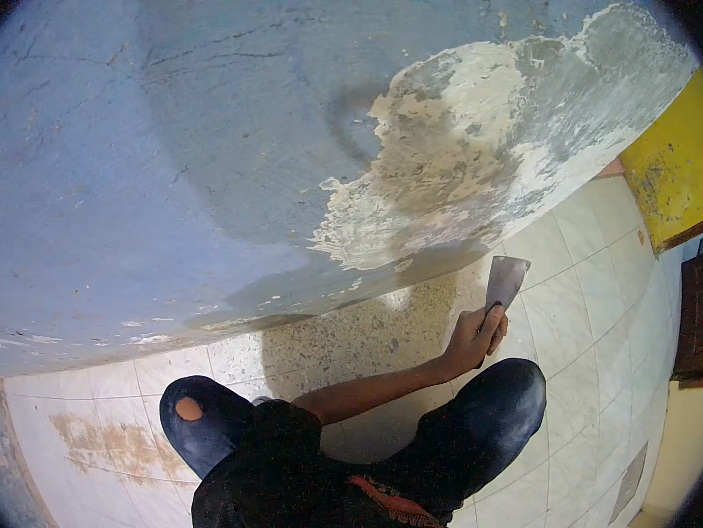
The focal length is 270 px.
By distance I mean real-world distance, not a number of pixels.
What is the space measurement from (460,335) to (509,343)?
487 millimetres

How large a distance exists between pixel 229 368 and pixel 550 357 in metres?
0.979

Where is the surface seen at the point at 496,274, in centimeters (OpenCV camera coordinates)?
(17.7, 1.2, 29.5)

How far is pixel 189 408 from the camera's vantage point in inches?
9.41

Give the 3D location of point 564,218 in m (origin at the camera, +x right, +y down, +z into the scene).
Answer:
(0.843, -0.184, 0.808)

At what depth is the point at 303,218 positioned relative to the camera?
17.6 centimetres

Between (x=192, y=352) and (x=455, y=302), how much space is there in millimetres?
752

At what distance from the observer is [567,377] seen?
64.9cm

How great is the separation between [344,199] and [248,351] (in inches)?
24.10

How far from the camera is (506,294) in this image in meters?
0.304

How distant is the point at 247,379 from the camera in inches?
24.85

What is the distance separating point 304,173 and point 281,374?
0.623 meters

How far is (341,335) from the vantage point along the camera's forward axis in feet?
2.196

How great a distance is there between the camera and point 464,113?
0.360 feet

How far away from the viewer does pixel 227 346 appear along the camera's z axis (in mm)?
655

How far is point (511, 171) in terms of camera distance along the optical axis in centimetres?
18.6

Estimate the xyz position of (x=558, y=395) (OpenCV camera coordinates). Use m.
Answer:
(0.700, 0.429, 0.626)
